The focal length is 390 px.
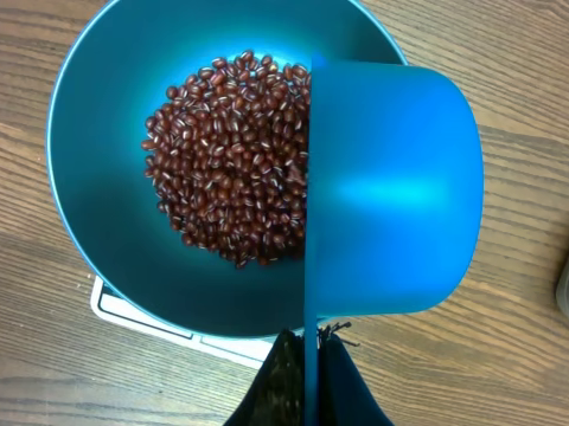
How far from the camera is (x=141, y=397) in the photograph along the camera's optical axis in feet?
0.985

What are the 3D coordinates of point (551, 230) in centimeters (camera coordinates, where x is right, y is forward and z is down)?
(20.3, 27.3, 1.3)

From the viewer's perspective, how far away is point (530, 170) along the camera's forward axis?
0.267 metres

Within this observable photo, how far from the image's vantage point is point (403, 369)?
29.4 cm

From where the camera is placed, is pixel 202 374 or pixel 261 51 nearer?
pixel 261 51

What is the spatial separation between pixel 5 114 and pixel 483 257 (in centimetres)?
34.8

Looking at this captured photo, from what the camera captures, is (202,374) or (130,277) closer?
(130,277)

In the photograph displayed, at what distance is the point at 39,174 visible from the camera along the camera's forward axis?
10.80 inches

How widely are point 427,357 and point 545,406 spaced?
0.371 ft

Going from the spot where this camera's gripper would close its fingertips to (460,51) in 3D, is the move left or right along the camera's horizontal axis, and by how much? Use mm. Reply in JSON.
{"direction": "right", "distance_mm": 115}

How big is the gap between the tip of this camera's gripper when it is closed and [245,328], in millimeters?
99

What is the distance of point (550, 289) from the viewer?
11.05 inches

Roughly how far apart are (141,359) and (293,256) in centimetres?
15.4

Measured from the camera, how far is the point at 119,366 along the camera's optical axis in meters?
0.296

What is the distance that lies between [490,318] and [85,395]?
1.028ft

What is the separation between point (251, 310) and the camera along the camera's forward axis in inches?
7.93

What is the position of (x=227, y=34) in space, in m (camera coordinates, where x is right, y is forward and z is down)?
(-0.030, 0.208, -0.096)

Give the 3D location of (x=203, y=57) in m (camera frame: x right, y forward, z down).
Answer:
(-0.044, 0.215, -0.086)

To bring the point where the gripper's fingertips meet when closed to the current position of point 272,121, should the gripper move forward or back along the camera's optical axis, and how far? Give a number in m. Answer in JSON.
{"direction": "forward", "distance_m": 0.116}

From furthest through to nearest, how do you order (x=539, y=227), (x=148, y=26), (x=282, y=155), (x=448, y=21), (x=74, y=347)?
(x=74, y=347) → (x=539, y=227) → (x=448, y=21) → (x=282, y=155) → (x=148, y=26)

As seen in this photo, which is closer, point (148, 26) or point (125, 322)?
point (148, 26)

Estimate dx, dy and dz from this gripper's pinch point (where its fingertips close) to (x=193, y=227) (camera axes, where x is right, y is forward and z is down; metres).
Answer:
(-0.060, 0.133, -0.026)

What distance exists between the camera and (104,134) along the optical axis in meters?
0.200

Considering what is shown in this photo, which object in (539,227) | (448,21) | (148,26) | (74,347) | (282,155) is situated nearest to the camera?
(148,26)

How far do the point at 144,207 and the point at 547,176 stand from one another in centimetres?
27.7

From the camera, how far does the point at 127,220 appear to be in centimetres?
21.0

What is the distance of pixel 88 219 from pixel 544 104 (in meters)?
0.299
